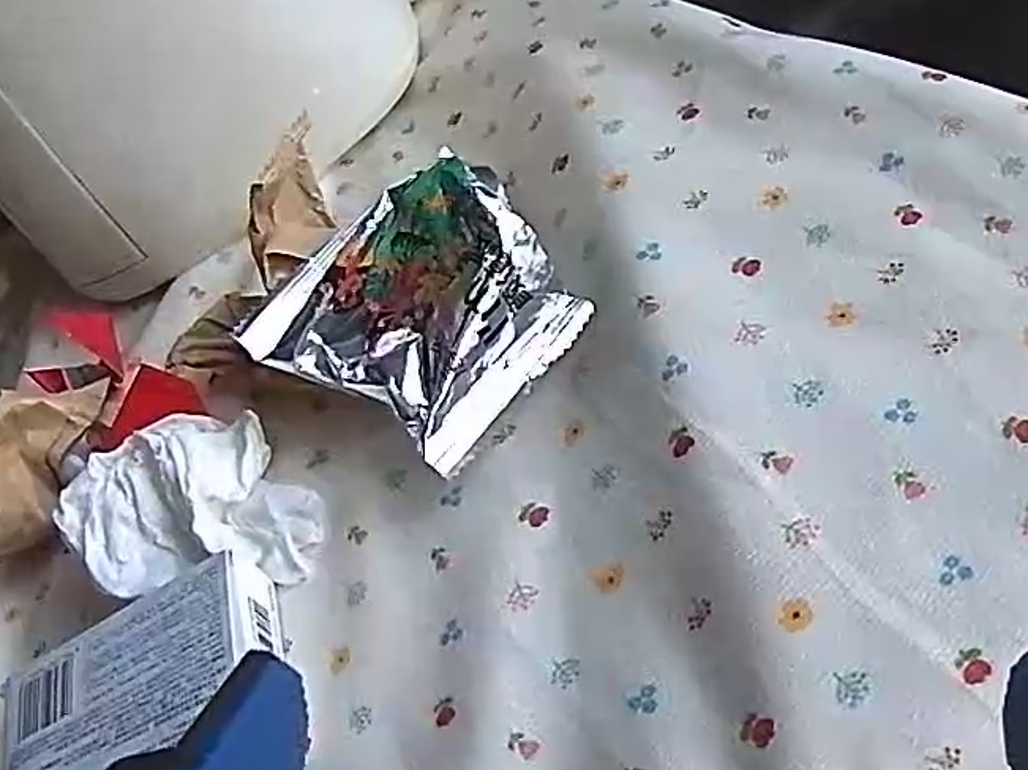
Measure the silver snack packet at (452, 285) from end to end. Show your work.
Real size ~ 6.9 cm
Edge pixels: (353, 394), (517, 214)
Size in the image = sqrt((517 - 353)**2 + (394 - 214)**2) = 244 px
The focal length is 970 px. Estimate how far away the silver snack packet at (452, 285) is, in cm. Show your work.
Depth = focal length * real size / size in the image = 970 * 6.9 / 244 = 27.4 cm
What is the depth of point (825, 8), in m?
0.576
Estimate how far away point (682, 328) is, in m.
0.250
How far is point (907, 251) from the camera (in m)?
0.246
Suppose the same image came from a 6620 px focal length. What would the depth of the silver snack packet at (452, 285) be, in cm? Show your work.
Depth = focal length * real size / size in the image = 6620 * 6.9 / 244 = 187.2 cm
